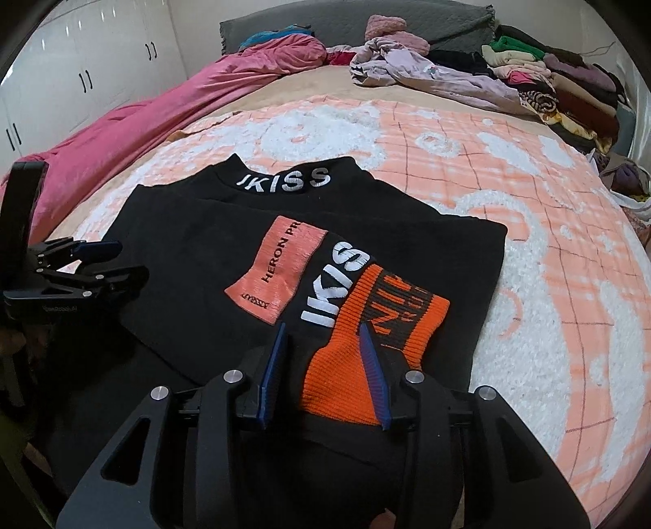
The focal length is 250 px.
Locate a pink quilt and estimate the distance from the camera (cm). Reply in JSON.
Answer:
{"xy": [171, 102], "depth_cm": 55.2}

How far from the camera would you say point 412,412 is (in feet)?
0.201

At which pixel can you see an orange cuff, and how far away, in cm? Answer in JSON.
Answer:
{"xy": [379, 322], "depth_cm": 11.5}

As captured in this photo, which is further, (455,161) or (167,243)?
(455,161)

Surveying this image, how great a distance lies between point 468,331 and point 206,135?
54.4 cm

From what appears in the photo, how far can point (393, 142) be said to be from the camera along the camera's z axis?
0.932 feet

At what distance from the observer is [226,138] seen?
1.261 ft

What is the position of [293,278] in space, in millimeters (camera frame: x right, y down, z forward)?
(-18, 6, 145)

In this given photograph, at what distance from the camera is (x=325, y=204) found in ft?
0.621

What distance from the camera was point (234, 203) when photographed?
0.692ft

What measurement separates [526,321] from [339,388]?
12.5cm

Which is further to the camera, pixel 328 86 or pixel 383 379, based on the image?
pixel 328 86

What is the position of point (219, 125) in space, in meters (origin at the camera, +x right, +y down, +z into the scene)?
(-0.235, -0.322, 0.464)

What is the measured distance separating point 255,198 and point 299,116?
0.275 metres

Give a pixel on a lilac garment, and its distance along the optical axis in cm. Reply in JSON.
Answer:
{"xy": [427, 73], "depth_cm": 54.5}

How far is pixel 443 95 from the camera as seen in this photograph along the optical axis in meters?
0.487

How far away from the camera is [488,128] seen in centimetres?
33.0

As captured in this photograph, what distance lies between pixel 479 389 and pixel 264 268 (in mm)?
133

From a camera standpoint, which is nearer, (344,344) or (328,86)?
(344,344)

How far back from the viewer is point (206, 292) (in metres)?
0.145
